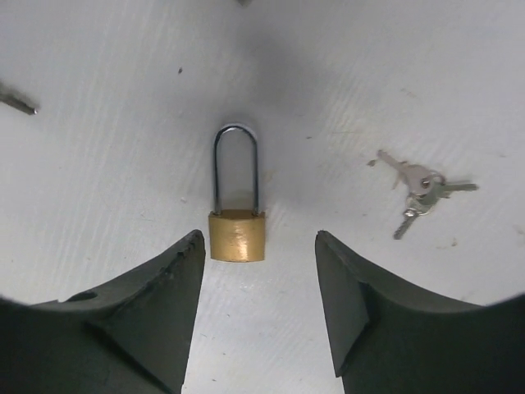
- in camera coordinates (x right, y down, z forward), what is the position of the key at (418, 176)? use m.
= (0.079, -0.011, 0.162)
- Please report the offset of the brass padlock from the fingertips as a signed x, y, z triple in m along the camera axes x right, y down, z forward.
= (-0.012, -0.001, 0.018)
